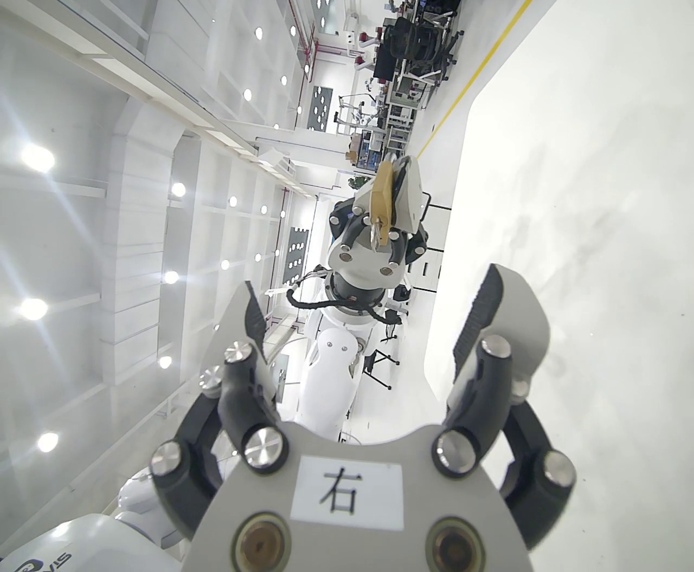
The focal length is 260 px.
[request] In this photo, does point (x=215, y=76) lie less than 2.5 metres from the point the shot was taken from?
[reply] No
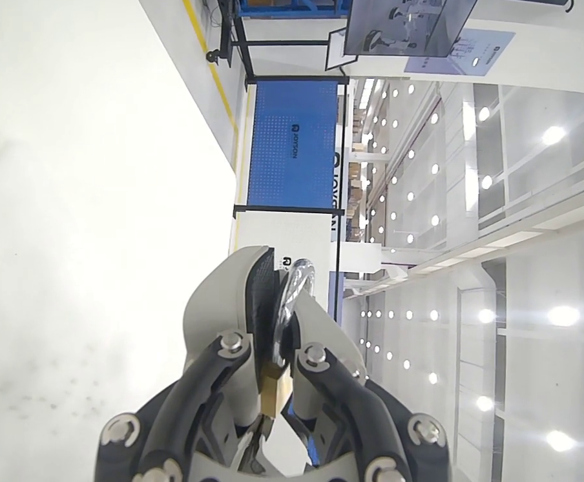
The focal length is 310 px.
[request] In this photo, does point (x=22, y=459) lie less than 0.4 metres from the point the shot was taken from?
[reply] Yes
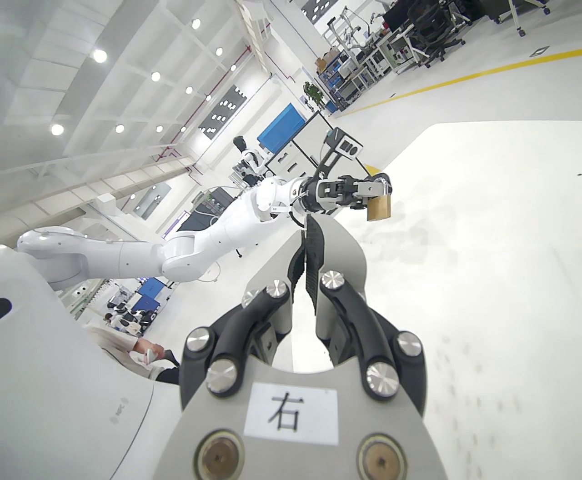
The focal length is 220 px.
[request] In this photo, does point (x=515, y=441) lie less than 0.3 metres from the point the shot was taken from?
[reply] Yes
